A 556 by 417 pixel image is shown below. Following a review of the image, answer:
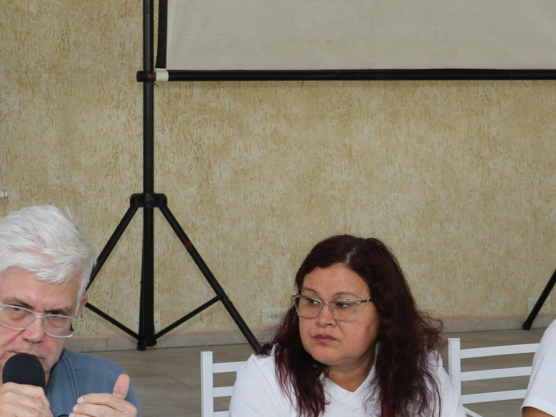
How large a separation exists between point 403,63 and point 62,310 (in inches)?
162

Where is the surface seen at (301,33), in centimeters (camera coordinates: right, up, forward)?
(11, 77, 572)

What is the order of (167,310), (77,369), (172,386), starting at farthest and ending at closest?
(167,310)
(172,386)
(77,369)

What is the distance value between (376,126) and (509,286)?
105 cm

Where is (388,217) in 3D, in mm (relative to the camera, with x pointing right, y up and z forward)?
(521, -42, 6027)

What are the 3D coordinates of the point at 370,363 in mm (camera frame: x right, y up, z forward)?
(168, -281, 2314)

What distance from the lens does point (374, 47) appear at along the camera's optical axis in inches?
229

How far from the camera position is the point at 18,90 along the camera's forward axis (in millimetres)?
5493

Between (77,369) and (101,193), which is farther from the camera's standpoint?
(101,193)

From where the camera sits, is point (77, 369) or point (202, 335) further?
point (202, 335)

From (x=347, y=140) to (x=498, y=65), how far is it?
0.79 m

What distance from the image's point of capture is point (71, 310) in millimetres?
1952

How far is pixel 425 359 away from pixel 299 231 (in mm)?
3626

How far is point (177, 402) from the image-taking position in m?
4.67

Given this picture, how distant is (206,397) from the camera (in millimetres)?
2672

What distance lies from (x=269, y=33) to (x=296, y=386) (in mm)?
3586

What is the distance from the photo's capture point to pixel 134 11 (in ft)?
18.4

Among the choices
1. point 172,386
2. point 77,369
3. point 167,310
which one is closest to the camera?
point 77,369

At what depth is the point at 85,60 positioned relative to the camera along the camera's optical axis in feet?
18.3

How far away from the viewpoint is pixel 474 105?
20.0 ft

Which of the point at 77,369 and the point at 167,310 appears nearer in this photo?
the point at 77,369

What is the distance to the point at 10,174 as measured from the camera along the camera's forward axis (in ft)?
18.0

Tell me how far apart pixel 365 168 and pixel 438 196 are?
0.40m
